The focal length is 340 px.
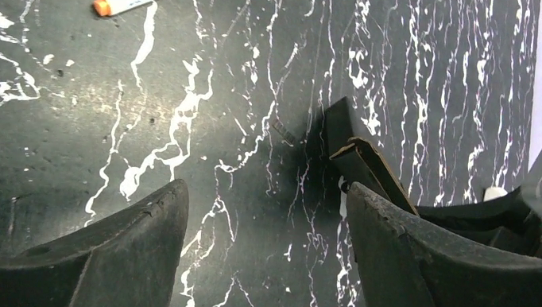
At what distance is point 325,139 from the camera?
0.348m

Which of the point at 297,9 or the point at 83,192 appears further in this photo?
the point at 297,9

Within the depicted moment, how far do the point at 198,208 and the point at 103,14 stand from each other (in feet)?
0.498

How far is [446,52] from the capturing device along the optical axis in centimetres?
48.2

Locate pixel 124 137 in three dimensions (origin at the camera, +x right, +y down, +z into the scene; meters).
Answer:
(-0.101, -0.011, 0.236)

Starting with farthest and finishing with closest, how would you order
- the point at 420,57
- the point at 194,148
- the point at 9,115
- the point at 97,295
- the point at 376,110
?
1. the point at 420,57
2. the point at 376,110
3. the point at 194,148
4. the point at 9,115
5. the point at 97,295

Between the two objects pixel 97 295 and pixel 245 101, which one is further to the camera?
pixel 245 101

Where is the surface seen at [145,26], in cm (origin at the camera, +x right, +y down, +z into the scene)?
(-8.9, -9.0, 24.1)

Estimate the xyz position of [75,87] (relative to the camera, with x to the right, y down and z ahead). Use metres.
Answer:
(-0.125, -0.042, 0.217)

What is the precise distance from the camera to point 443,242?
0.079 meters

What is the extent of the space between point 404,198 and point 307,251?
0.115 meters

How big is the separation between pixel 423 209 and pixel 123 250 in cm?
26.3

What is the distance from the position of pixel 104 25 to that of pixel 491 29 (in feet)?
1.990

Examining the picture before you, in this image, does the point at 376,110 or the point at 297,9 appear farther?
the point at 376,110

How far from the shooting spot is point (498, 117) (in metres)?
0.591

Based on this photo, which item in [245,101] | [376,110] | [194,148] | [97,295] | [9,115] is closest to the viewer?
[97,295]

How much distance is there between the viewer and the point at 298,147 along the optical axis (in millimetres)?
328

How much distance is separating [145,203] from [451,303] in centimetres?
9.0

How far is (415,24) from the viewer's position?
436mm

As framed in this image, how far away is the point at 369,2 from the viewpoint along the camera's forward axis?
38.1 cm

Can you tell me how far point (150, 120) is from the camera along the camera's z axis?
246 mm

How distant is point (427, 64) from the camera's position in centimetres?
45.5

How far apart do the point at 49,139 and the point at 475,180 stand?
57.4 cm
